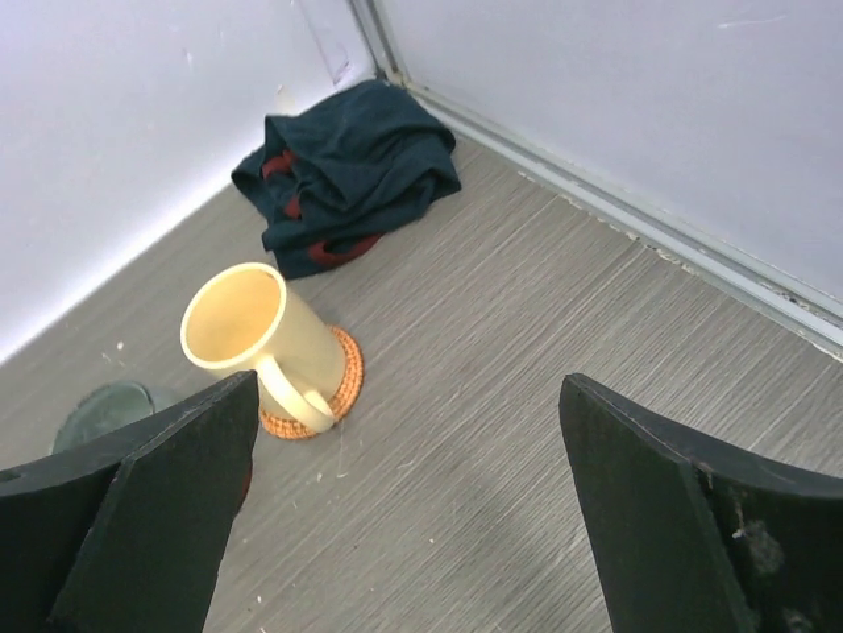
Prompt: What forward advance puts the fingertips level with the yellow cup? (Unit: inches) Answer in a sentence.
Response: Depth-wise, along the approach, the yellow cup lies in front of the fingers by 6.4 in.

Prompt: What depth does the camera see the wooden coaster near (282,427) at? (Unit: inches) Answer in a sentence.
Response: The wooden coaster appears at a camera distance of 15.6 in.

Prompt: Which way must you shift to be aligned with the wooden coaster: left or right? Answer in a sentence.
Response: Compared with the jaws, the wooden coaster is off to the left.

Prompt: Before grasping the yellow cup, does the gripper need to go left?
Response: Yes.

